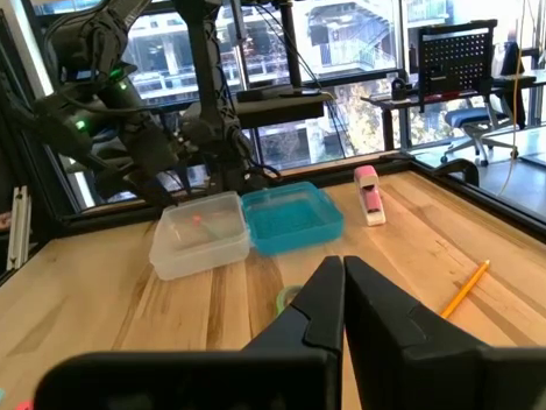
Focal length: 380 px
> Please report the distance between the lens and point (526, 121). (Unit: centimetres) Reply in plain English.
I'd estimate 327.6 cm.
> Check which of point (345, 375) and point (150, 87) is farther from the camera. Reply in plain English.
It's point (150, 87).
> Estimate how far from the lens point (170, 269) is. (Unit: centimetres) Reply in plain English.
Roughly 52.3 cm.
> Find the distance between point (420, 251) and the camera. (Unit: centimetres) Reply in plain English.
The camera is 46.9 cm from point (420, 251).
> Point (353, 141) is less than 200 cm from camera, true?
no
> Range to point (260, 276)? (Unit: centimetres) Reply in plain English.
Point (260, 276) sits about 48.5 cm away.
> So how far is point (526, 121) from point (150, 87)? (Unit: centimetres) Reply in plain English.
Looks like 326.9 cm.
